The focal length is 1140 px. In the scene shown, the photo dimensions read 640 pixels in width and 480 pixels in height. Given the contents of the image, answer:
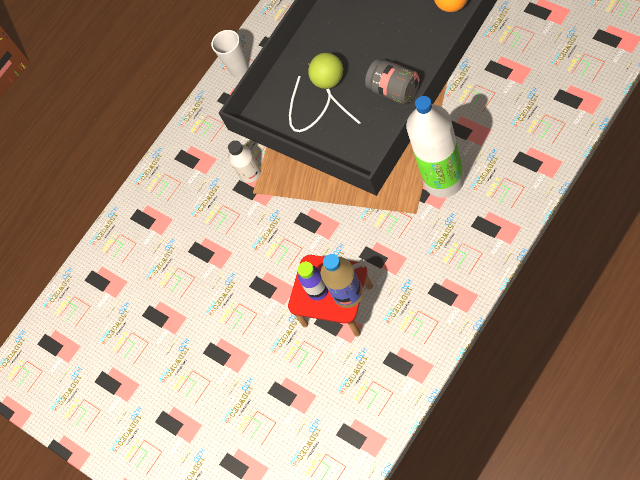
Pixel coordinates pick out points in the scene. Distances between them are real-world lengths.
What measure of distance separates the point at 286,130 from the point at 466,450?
912 mm

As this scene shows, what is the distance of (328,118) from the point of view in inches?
100.37

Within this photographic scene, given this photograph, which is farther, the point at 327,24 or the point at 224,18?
the point at 224,18

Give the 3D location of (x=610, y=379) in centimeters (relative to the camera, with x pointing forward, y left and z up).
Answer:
(279.4, -71.3, -34.3)

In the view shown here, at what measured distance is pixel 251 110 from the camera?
8.549 ft

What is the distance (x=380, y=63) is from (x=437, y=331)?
0.616 metres

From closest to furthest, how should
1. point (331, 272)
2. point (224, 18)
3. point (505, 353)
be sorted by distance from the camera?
point (331, 272)
point (505, 353)
point (224, 18)

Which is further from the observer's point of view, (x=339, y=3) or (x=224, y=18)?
(x=224, y=18)

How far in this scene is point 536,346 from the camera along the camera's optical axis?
9.420 feet

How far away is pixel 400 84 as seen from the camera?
2.459 meters

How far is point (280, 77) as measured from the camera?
2.626 m

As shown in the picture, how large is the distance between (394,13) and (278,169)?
0.464 metres

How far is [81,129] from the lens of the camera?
3.483 metres

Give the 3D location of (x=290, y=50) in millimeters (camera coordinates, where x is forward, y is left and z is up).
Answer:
(2652, 69, 442)

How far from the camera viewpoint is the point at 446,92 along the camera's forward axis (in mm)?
2513

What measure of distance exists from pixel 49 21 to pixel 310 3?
1342 mm

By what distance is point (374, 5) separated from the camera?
2.652 m
